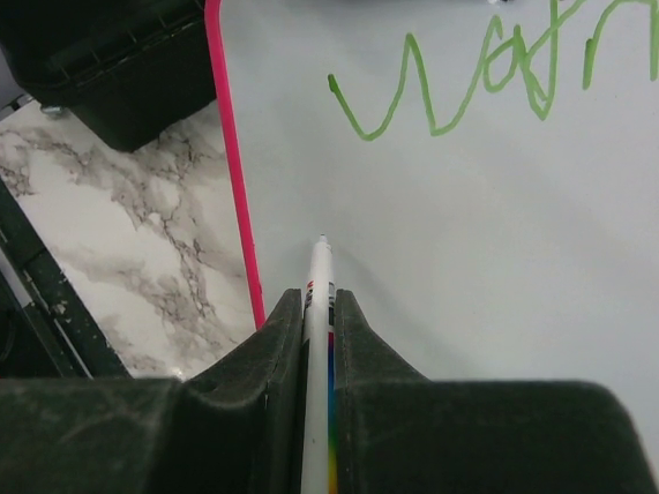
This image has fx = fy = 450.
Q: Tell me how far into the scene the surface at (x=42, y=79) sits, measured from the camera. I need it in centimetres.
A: 33.5 centimetres
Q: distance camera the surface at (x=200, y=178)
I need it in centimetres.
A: 41.6 centimetres
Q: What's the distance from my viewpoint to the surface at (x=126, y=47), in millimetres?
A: 340 millimetres
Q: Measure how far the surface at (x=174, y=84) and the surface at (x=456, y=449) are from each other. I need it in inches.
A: 16.6 inches
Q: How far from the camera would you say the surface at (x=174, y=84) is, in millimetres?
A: 397 millimetres
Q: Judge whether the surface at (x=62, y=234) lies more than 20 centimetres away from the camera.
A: yes
